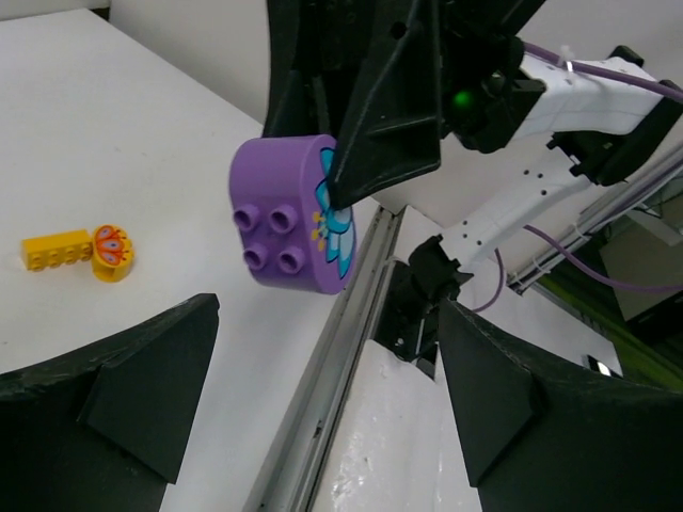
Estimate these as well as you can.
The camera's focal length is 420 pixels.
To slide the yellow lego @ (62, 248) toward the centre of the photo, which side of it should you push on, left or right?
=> left
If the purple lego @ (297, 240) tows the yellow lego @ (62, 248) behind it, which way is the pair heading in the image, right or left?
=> right
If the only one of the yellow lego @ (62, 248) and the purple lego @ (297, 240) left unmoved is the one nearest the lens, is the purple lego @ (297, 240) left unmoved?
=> yes
